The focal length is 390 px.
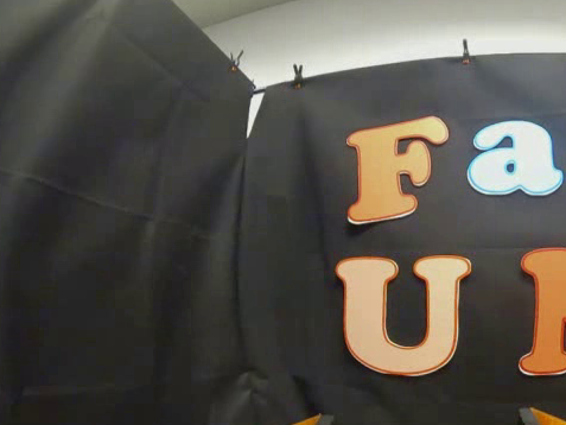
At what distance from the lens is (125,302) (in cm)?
67.2

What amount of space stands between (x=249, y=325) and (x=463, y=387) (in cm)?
55.0

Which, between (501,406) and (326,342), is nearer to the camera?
(501,406)

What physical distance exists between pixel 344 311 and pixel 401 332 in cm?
15.5

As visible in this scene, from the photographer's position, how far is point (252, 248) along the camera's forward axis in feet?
3.387

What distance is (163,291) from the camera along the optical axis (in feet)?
2.521

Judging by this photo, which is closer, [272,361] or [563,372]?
[563,372]

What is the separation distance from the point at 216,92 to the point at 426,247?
80.3 centimetres

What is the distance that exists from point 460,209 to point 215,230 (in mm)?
613

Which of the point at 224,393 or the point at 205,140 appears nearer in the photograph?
the point at 224,393

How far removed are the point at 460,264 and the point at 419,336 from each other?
20.9cm

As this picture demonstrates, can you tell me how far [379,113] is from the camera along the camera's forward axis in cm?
103.4

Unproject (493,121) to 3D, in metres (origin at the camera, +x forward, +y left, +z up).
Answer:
(0.817, -0.503, 0.272)

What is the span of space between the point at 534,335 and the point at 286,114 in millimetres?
1028

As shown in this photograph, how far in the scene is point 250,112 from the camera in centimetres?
129.1

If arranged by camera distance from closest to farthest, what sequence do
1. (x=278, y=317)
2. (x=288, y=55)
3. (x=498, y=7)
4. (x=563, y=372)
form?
(x=563, y=372)
(x=278, y=317)
(x=498, y=7)
(x=288, y=55)

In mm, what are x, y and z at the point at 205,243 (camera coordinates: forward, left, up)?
(936, 196, -83)

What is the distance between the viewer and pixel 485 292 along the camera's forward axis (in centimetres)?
70.0

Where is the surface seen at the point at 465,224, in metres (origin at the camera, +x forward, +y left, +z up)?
(0.774, -0.404, -0.029)

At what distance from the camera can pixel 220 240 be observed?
98.9 centimetres

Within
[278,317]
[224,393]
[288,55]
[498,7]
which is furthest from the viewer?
[288,55]

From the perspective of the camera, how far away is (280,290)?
0.992 meters

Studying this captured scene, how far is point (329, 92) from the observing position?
1.193 metres
